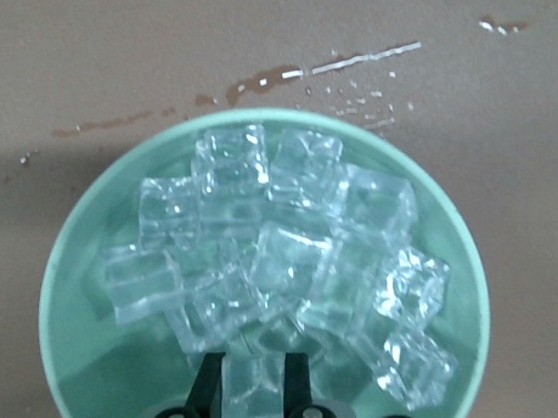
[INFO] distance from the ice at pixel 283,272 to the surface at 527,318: 11.4 cm
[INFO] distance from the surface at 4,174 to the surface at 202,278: 9.5 cm
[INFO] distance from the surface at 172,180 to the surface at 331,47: 8.1 cm
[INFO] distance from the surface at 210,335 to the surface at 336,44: 11.6 cm
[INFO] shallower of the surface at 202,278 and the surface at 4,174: the surface at 202,278
